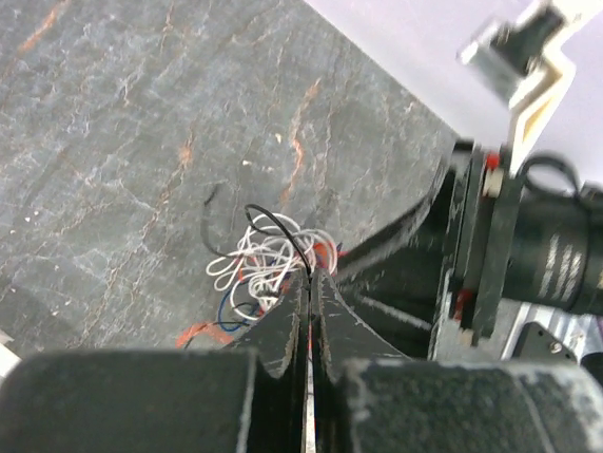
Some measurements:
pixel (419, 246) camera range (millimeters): 183
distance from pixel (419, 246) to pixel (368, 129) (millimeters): 309
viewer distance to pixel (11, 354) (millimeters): 226
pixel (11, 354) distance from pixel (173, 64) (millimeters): 299
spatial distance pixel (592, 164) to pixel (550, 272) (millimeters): 410
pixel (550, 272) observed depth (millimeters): 182
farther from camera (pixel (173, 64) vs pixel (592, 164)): pixel (592, 164)
